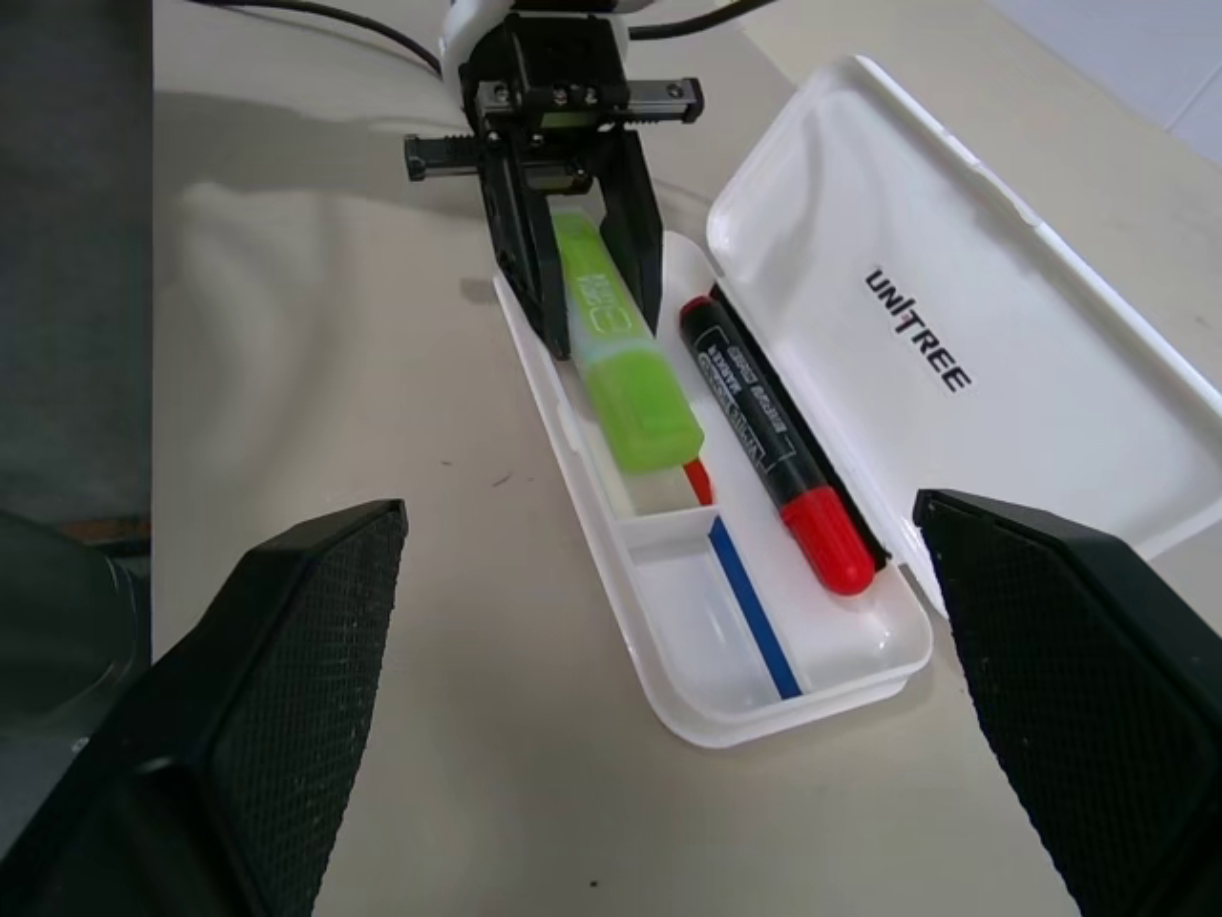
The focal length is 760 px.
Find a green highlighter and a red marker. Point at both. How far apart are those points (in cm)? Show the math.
Green highlighter: pixel (646, 421), depth ≈ 23.0 cm
Red marker: pixel (816, 520), depth ≈ 23.8 cm
Difference across the image ≈ 6.2 cm
Depth difference = 23.8 - 23.0 = 0.8 cm
Distance = sqrt(difference across the image^2 + depth difference^2) = sqrt(6.2^2 + 0.8^2) = 6.3 cm
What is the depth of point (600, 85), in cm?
24.0
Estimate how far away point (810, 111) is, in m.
0.270
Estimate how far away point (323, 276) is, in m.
0.279
